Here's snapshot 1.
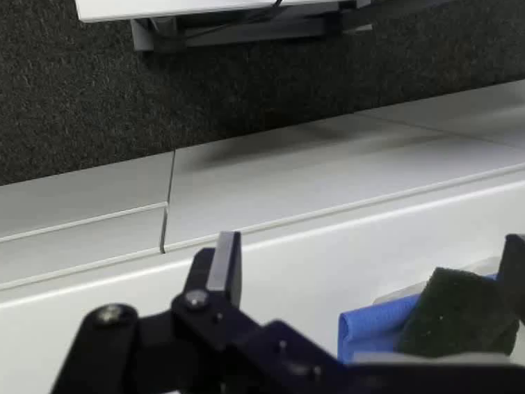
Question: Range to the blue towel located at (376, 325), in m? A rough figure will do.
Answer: 0.40 meters

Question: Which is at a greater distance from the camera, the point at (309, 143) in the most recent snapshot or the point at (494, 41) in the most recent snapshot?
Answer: The point at (494, 41) in the most recent snapshot

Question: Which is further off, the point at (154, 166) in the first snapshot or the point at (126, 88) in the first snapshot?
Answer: The point at (126, 88) in the first snapshot

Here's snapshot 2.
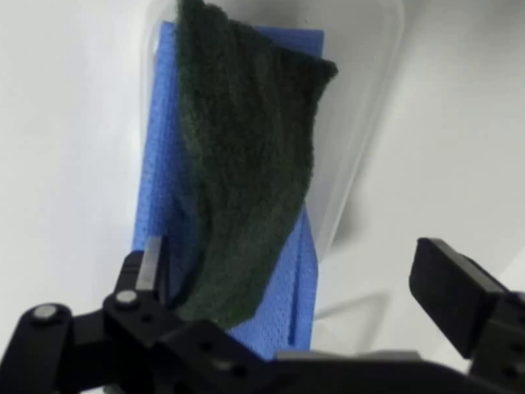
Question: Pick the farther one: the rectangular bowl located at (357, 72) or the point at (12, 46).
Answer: The rectangular bowl located at (357, 72)

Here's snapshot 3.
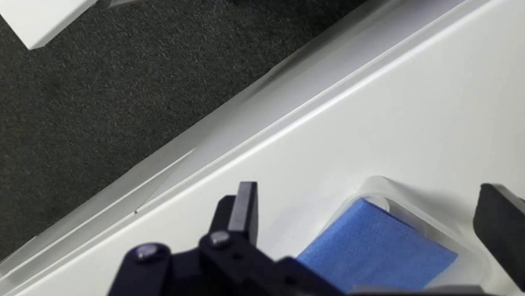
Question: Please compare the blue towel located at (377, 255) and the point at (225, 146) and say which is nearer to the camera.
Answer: The blue towel located at (377, 255)

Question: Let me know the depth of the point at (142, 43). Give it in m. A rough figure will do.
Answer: 1.33 meters

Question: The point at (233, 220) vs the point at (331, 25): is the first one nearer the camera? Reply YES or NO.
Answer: YES

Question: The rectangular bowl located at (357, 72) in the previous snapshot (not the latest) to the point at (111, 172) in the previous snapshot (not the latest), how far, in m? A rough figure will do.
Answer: 0.16 meters

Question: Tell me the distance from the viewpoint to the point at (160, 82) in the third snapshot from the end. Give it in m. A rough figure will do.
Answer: 1.25 meters

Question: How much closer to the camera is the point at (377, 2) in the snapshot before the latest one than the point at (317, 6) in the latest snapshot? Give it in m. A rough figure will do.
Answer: 0.87 meters

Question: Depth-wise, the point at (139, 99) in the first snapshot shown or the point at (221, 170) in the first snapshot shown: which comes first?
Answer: The point at (221, 170) in the first snapshot shown

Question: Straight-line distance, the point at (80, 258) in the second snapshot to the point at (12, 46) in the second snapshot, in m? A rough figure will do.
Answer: 0.13 meters

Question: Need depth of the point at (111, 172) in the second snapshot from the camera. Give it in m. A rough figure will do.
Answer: 0.26 meters

